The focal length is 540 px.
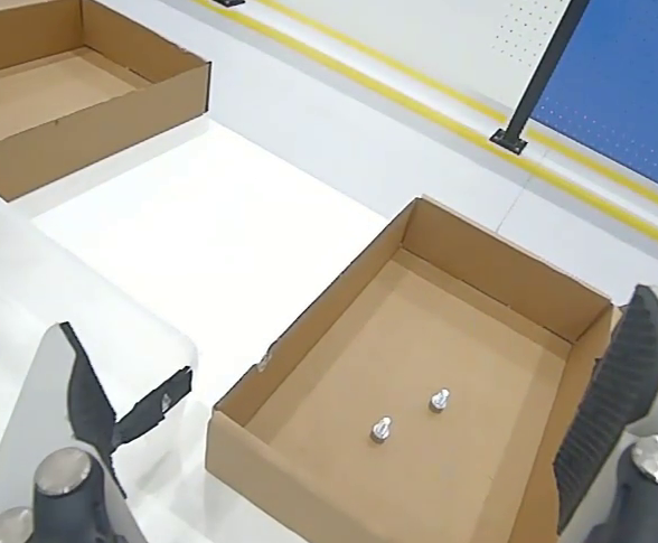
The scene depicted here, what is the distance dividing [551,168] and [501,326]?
1571 mm

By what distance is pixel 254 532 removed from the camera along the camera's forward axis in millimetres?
340

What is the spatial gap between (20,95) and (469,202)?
1317mm

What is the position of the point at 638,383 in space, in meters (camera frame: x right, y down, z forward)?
(0.048, 0.019, 0.082)

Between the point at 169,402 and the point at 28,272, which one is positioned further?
the point at 28,272

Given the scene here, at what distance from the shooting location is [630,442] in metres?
0.078

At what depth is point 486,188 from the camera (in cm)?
175.5

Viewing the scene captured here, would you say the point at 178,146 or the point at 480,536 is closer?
the point at 480,536

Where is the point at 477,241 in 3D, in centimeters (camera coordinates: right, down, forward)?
(14.1, -2.3, 51.8)

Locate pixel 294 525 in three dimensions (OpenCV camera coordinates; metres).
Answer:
(-0.023, 0.161, 0.339)

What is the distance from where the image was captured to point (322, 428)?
1.306 feet

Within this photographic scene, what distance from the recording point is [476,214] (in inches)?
64.76

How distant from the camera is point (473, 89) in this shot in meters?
1.997

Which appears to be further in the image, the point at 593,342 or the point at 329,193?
the point at 329,193

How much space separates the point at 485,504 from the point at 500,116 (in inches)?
72.88

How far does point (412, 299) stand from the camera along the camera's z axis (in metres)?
0.508

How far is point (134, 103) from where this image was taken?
570mm

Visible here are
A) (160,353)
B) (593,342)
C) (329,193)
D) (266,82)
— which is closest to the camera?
(160,353)

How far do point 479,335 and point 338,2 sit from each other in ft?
6.289

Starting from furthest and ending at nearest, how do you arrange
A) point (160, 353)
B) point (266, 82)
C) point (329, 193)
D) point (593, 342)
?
point (266, 82) > point (329, 193) > point (593, 342) > point (160, 353)

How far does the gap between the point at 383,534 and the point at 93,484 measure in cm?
25.7

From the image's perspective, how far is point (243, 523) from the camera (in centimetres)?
34.2

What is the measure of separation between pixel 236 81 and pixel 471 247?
1562mm
